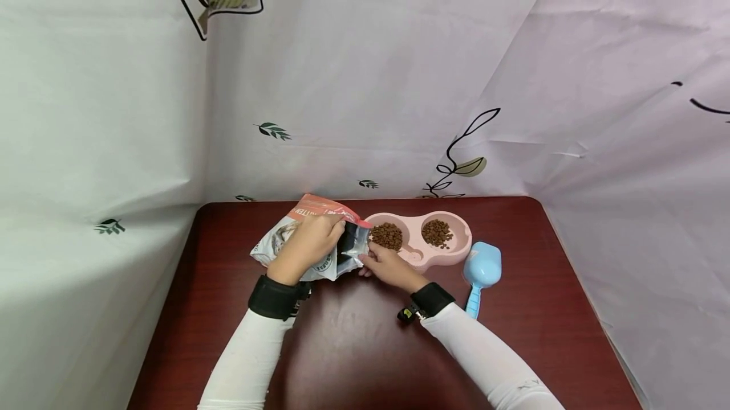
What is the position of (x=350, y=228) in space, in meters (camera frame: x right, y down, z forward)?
(-0.029, 0.054, 0.568)

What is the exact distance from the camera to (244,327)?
1.194ft

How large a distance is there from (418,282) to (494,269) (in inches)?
9.74

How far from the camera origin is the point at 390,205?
84.6 centimetres

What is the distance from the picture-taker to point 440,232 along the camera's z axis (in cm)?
69.9

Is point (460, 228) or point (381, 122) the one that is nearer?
point (381, 122)

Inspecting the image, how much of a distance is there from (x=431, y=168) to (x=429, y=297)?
325mm

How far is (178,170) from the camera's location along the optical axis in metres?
0.453

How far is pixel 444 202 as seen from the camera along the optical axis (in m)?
0.793

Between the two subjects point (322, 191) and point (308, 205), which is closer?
point (308, 205)

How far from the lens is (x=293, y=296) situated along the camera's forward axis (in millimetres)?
387

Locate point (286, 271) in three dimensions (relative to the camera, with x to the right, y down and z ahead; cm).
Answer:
(-11.5, 10.7, 38.6)

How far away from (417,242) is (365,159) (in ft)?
0.846

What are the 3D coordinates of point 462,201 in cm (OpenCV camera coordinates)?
(29.5, -1.3, 79.2)

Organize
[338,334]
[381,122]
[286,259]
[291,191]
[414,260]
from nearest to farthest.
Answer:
1. [286,259]
2. [381,122]
3. [338,334]
4. [414,260]
5. [291,191]

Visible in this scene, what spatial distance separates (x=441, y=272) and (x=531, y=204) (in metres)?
0.370

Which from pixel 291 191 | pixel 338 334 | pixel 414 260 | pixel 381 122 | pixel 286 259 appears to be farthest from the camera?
pixel 291 191

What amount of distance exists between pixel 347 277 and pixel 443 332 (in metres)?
0.261

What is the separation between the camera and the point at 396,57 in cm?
37.9

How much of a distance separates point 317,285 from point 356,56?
51.9 cm

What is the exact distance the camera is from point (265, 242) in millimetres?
583

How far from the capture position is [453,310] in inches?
17.60

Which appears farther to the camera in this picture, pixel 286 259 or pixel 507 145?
pixel 507 145
